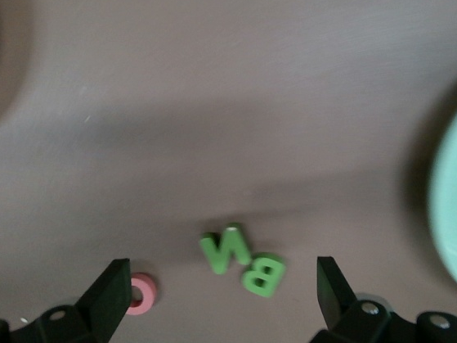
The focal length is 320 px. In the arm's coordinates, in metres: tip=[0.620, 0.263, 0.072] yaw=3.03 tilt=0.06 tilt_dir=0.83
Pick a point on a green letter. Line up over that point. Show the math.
Green letter: at (232, 242)
Spot straight below the gripper: (232, 212)
Error right in the picture ~ -0.001 m
Error up in the picture ~ -0.021 m
Picture right, in the arm's axes = (cos(yaw), sin(yaw)) = (cos(3.03), sin(3.03)) = (-0.994, 0.111)
Picture up, in the arm's axes = (-sin(yaw), cos(yaw)) = (-0.111, -0.994)
Move = error right * picture right + error up * picture up = -0.001 * (-0.994, 0.111) + (-0.021) * (-0.111, -0.994) = (0.003, 0.021) m
Target = tip + move = (0.620, 0.263) + (0.003, 0.021) = (0.623, 0.284) m
Distance to move = sqrt(0.003**2 + 0.021**2) = 0.021 m
Lined up before the move (within 0.02 m)? 0.021 >= 0.02, so no
